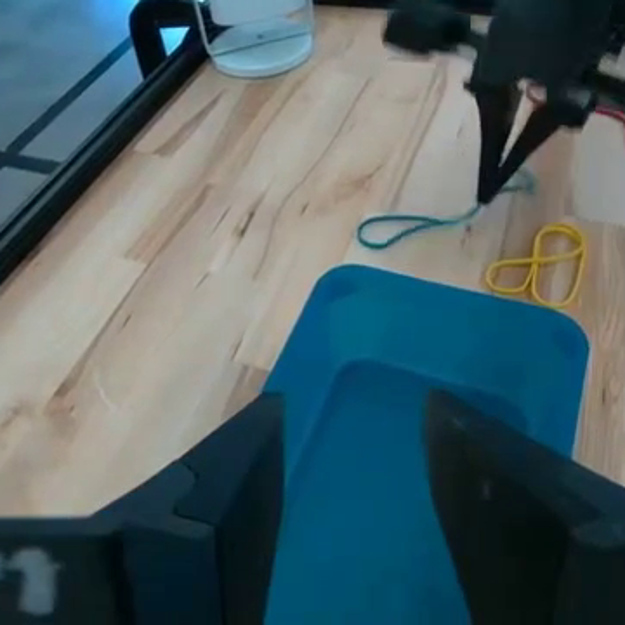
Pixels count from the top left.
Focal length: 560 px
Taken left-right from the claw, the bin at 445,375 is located 65 mm to the right.
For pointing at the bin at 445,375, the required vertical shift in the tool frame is down.
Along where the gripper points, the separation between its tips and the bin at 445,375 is 186 mm.
